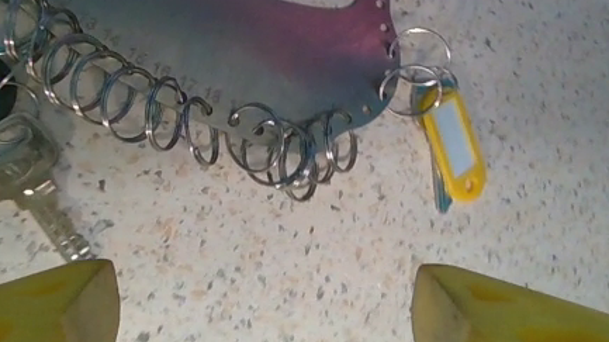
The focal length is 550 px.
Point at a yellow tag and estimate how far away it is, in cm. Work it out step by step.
Location: (446, 123)
Edge pixels: (439, 104), (473, 199)
Size in pixels = sqrt((473 - 439)^2 + (199 - 104)^2) = 101 px
Physical size: about 4.2 cm
Depth = focal length * physical size / size in pixels = 550 * 4.2 / 101 = 22.9 cm
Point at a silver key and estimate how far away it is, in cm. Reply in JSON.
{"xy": [9, 161], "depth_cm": 15.6}
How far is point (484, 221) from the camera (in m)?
0.23
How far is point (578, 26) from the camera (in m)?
0.27
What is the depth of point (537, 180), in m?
0.24
